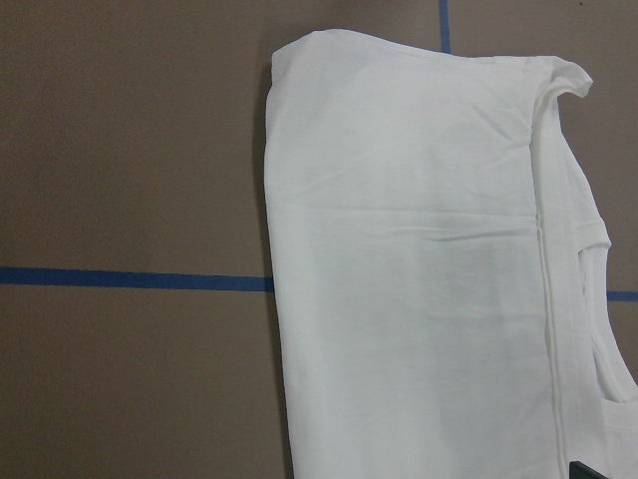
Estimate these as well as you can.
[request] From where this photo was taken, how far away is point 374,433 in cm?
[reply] ~33.4 centimeters
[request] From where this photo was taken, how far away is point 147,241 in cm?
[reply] ~30.3 centimeters
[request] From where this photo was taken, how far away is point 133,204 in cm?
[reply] ~30.4 centimeters
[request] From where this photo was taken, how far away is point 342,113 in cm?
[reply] ~37.2 centimeters
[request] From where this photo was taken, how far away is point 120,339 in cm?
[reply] ~28.8 centimeters
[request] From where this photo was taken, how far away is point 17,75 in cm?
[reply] ~29.3 centimeters
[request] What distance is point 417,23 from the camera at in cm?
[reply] ~42.0 centimeters
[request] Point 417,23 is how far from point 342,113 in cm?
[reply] ~12.7 centimeters
